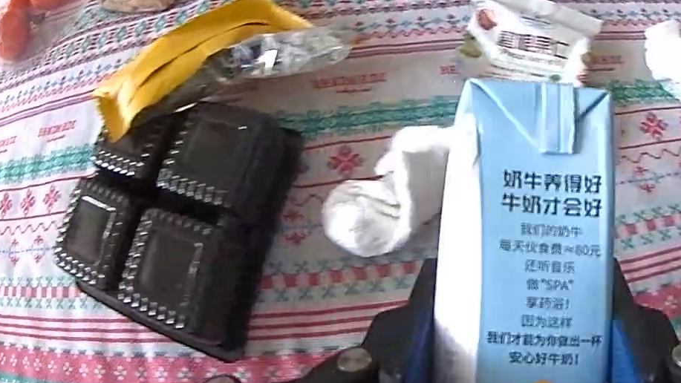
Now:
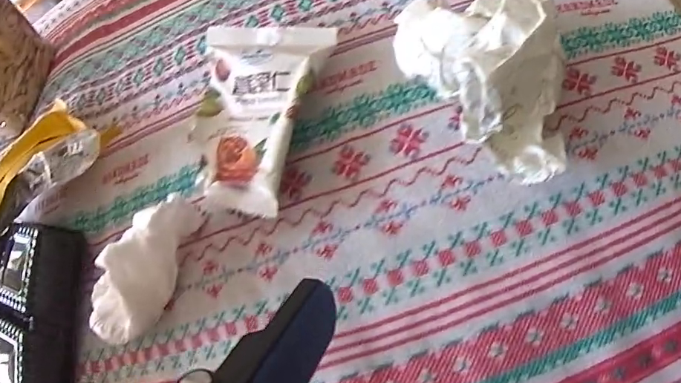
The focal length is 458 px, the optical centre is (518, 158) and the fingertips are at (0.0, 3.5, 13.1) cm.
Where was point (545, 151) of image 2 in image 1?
out of view
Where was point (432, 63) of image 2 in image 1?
out of view
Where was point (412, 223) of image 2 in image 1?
[661, 187]
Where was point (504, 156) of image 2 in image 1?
out of view
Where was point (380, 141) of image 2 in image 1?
[632, 121]
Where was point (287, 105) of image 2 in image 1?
[569, 71]
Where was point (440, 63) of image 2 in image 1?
out of view
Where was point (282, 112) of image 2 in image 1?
[564, 76]
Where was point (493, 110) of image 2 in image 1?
out of view
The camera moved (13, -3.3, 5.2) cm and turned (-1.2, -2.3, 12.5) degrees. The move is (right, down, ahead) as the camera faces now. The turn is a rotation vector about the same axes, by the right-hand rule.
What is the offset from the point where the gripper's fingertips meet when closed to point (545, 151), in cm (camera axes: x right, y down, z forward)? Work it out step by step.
Same point in image 1: out of view, so can't triangulate
Depth by eye ~ 17.3 cm
Right of the camera = (x - centre x) * depth / focal length = (545 - 518) * 17.3 / 458 = 1.0 cm
Down from the camera = (y - centre y) * depth / focal length = (151 - 158) * 17.3 / 458 = -0.3 cm
From the fingertips = (right, down, depth) - fingertips = (1.0, -0.3, 17.3) - (0.0, 3.5, 13.1) = (1.0, -3.8, 4.2) cm
Is that point where the fingertips would close? no
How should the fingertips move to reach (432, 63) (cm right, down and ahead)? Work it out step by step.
Same point in image 1: out of view, so can't triangulate
Depth by eye ~ 18.8 cm
Right of the camera = (x - centre x) * depth / focal length = (432 - 518) * 18.8 / 458 = -3.5 cm
Down from the camera = (y - centre y) * depth / focal length = (63 - 158) * 18.8 / 458 = -3.9 cm
From the fingertips = (right, down, depth) - fingertips = (-3.5, -3.9, 18.8) - (0.0, 3.5, 13.1) = (-3.5, -7.4, 5.7) cm
Is that point where the fingertips would close? no
